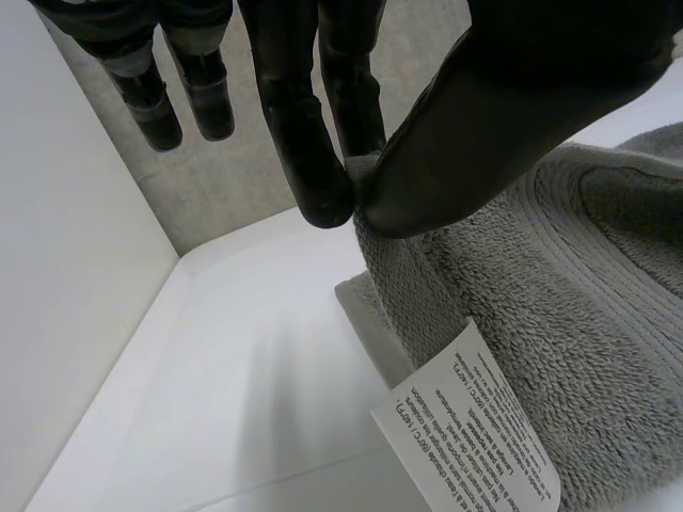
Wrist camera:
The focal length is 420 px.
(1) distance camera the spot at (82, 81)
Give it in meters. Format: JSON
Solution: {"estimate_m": 0.613}
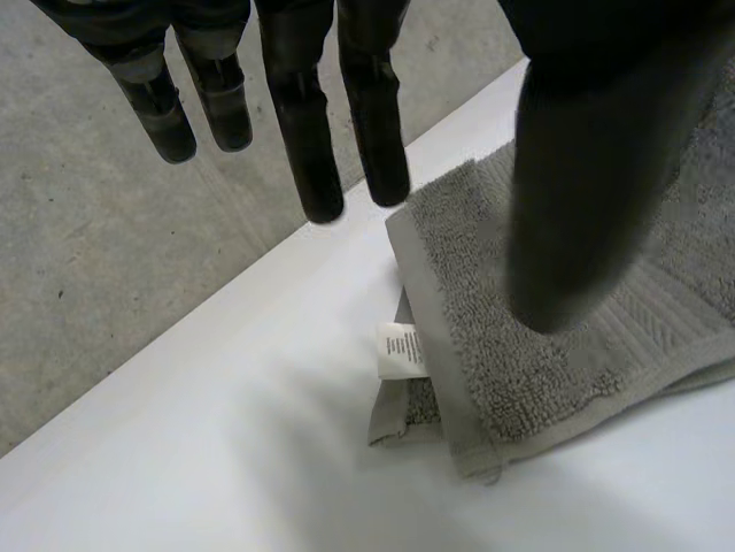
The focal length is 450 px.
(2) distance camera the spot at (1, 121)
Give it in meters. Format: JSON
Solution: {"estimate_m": 0.434}
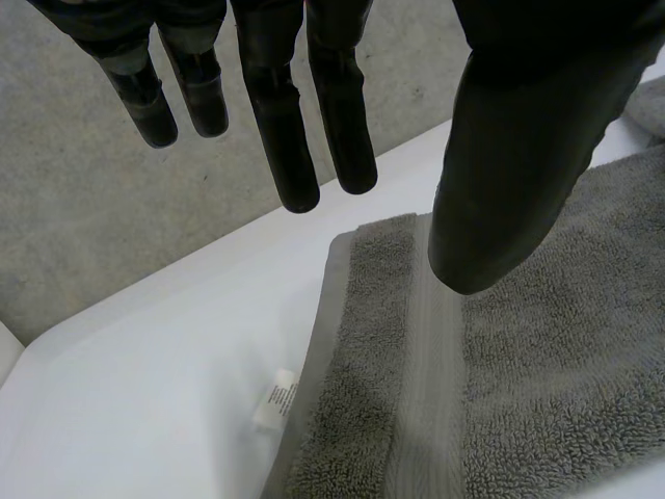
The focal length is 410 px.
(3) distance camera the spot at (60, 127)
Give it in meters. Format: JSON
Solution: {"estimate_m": 0.567}
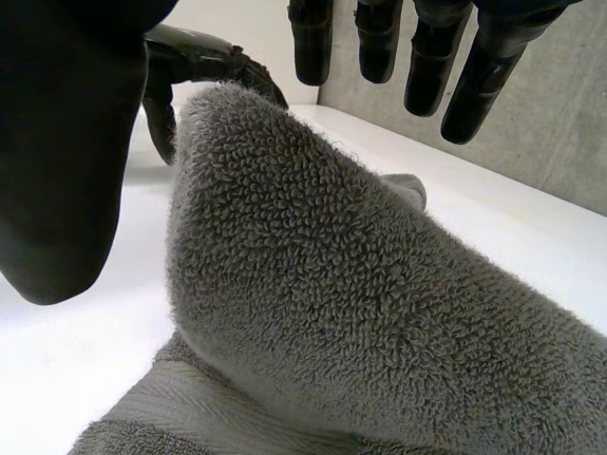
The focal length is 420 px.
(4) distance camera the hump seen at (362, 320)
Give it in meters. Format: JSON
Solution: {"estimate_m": 0.096}
